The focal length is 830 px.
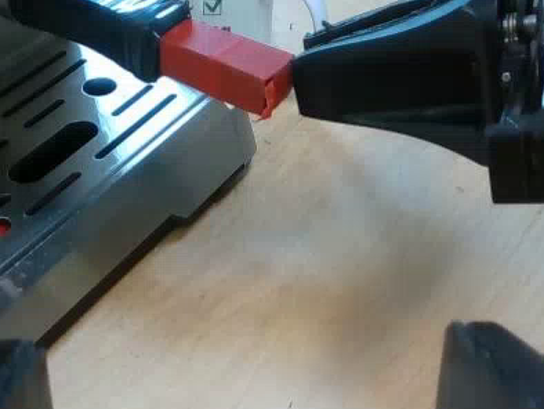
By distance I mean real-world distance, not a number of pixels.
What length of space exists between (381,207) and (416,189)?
26mm

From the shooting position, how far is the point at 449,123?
10.11 inches

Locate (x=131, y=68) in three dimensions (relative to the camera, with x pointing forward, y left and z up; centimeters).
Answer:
(29.8, 5.0, 4.9)

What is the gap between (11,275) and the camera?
348 millimetres

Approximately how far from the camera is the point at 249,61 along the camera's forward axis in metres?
0.28

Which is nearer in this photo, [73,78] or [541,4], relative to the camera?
[541,4]

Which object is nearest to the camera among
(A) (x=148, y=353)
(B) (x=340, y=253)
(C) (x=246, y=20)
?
(A) (x=148, y=353)

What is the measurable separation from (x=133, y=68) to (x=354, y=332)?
17.7 cm

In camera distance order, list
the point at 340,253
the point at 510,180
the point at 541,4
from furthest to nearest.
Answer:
the point at 340,253
the point at 541,4
the point at 510,180

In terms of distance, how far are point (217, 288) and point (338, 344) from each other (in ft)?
0.22

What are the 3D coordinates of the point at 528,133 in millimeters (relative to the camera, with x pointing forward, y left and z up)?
(200, -59, 17)

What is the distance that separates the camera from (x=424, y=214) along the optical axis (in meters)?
0.47

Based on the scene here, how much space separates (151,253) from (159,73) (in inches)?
6.24

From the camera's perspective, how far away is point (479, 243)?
0.45m

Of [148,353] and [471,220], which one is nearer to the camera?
[148,353]

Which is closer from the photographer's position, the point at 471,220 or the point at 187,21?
the point at 187,21

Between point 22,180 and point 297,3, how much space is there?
31.3cm

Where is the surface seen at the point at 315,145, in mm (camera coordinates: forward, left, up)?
(512, -26, 36)

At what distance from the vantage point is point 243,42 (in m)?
0.29

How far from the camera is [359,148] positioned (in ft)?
1.68

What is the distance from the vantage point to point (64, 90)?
448 mm

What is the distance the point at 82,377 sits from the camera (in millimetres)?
376

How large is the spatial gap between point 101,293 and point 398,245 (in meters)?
0.16
